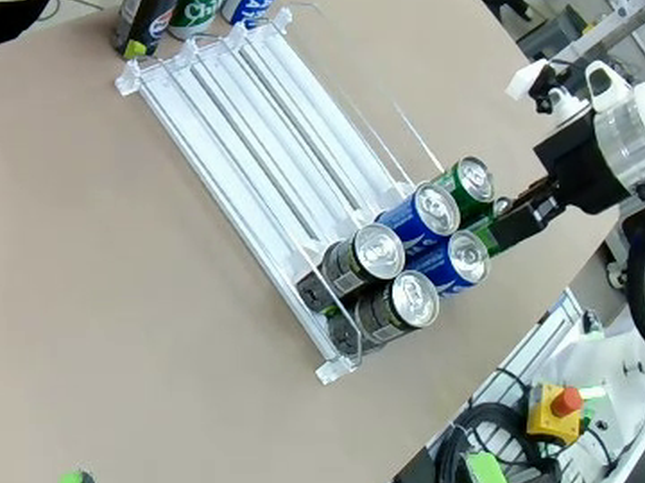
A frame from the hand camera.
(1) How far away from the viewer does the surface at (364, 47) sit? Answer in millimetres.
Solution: 858 millimetres
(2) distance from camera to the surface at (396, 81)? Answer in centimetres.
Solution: 86.5 centimetres
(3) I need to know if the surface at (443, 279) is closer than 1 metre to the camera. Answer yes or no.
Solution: Yes
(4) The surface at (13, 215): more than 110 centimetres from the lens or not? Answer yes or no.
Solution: No
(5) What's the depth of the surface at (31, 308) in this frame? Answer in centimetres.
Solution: 51.7 centimetres
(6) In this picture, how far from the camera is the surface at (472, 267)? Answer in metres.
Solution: 0.596 metres
